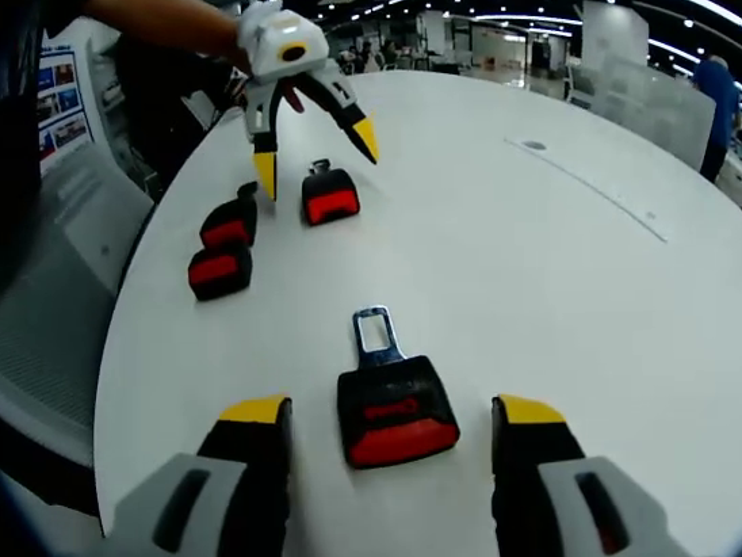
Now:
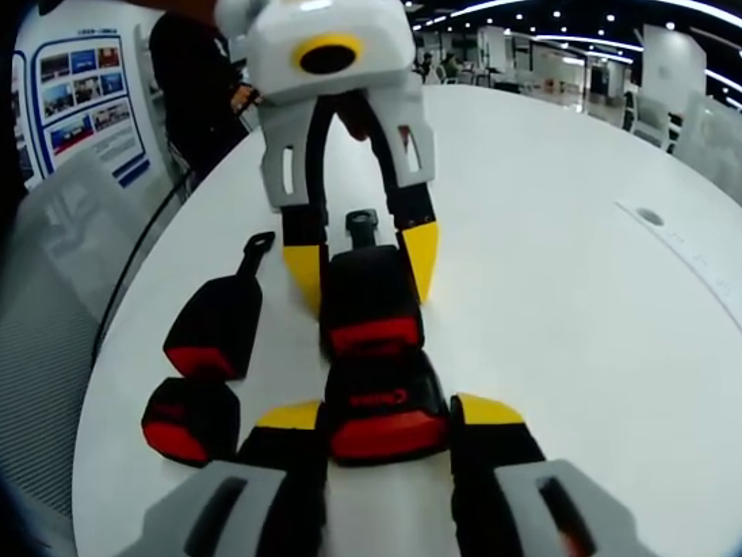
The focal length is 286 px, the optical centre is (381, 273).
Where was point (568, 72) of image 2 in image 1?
[508, 49]
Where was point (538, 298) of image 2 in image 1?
[432, 186]
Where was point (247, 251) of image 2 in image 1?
[241, 192]
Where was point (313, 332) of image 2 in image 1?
[295, 217]
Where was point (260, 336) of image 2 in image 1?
[261, 227]
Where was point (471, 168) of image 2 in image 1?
[395, 130]
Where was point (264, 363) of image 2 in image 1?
[266, 237]
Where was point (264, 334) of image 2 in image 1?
[264, 225]
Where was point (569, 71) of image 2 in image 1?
[509, 48]
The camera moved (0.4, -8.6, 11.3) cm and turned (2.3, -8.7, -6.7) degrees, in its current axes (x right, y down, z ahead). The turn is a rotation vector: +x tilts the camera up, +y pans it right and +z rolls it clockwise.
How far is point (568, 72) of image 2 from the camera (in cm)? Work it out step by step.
In image 1: (508, 49)
Lens distortion: too large to triangulate
Depth by eye: about 372.5 cm
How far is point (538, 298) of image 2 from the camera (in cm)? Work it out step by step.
In image 1: (432, 186)
Lens distortion: too large to triangulate
Depth by eye: about 16.3 cm
